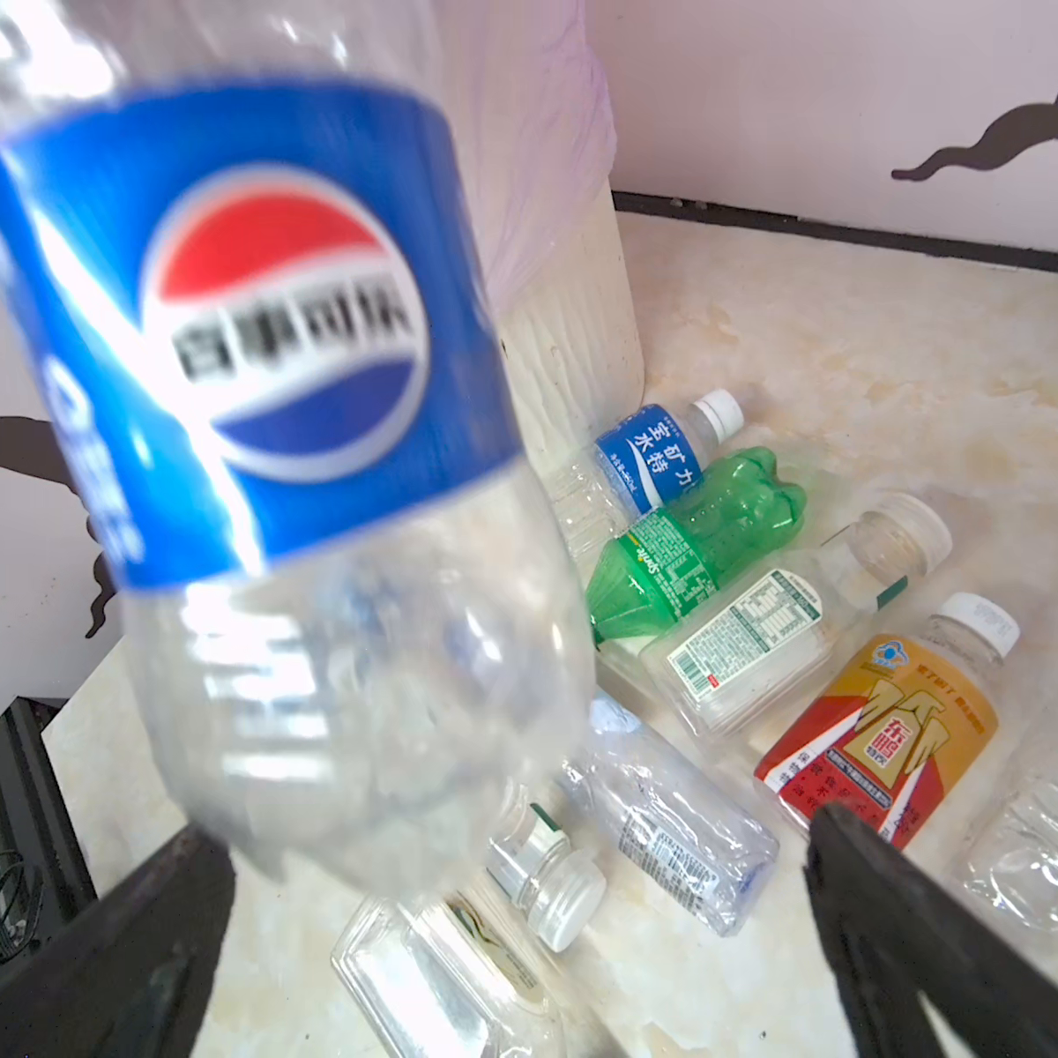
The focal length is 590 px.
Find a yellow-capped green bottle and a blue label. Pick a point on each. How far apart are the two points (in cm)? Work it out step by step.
Yellow-capped green bottle: pixel (726, 523), depth ≈ 33.2 cm
Blue label: pixel (644, 446), depth ≈ 36.4 cm
Offset across the image ≈ 5.9 cm
Depth offset = 36.4 − 33.2 = 3.2 cm
Distance = √(offset across the image² + depth offset²) = √(5.9² + 3.2²) = 6.7 cm
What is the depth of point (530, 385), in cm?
35.2
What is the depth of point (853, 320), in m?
0.425
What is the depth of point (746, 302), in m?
0.471
